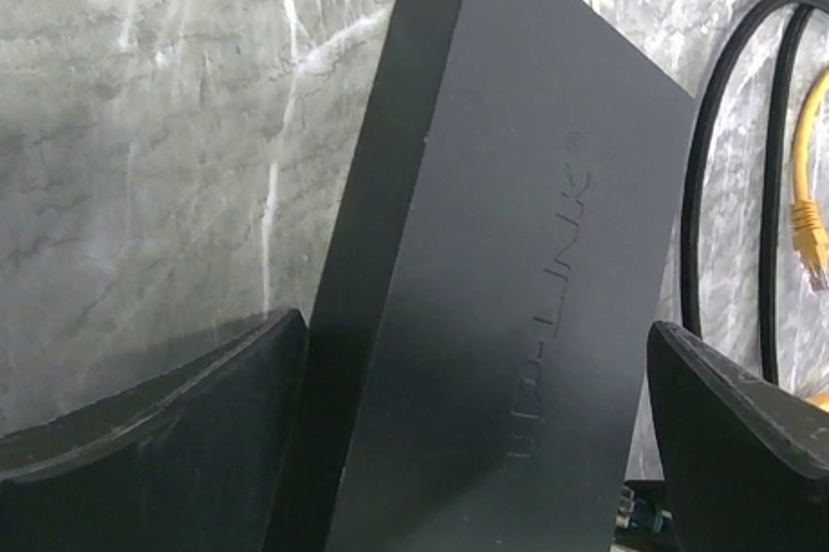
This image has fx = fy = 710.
[request] Should a hand pushing the yellow plug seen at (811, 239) toward the gripper rest on its left side, camera's view?
[reply] No
[request] From the camera's view, to sweep the yellow plug away from the gripper, do you sweep to the right?
[reply] Yes
